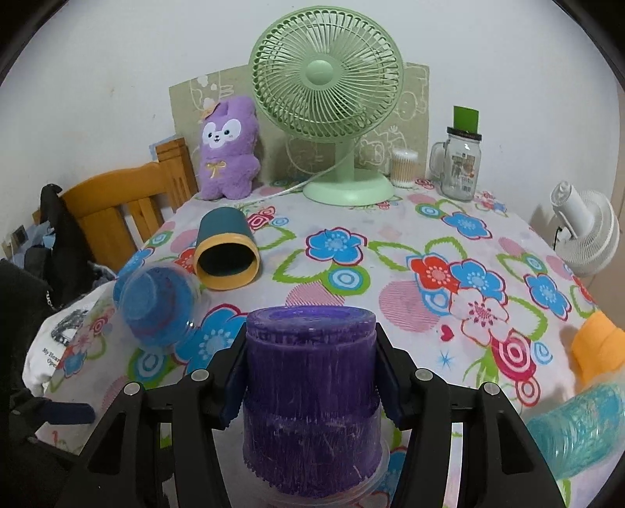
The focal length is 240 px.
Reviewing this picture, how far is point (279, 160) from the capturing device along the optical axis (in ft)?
1.67

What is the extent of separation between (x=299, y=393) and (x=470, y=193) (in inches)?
18.69

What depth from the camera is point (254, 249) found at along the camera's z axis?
228 mm

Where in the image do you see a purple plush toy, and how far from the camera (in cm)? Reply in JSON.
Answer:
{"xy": [228, 148], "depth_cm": 40.2}

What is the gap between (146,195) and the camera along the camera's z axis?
0.51 m

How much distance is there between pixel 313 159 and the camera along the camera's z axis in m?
0.51

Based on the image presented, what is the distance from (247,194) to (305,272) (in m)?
0.28

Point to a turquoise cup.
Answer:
[578,430]

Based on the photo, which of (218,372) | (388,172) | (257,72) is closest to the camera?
(218,372)

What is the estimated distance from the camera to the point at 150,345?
0.16 meters

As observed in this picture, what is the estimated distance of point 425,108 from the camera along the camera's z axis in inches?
16.09

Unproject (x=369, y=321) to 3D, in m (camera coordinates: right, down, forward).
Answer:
(0.023, 0.021, 0.091)

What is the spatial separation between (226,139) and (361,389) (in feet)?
1.53

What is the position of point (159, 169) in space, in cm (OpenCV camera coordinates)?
(-36.9, -23.8, 46.5)

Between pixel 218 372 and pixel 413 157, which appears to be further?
pixel 413 157

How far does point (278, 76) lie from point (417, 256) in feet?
0.97

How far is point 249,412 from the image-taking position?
0.08 meters

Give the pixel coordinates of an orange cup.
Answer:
[597,348]

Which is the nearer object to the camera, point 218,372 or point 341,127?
point 218,372

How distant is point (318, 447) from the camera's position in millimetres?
69

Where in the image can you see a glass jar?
[461, 164]

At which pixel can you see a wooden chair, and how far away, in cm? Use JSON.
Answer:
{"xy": [116, 206], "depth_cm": 54.3}

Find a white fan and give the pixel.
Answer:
[586,230]
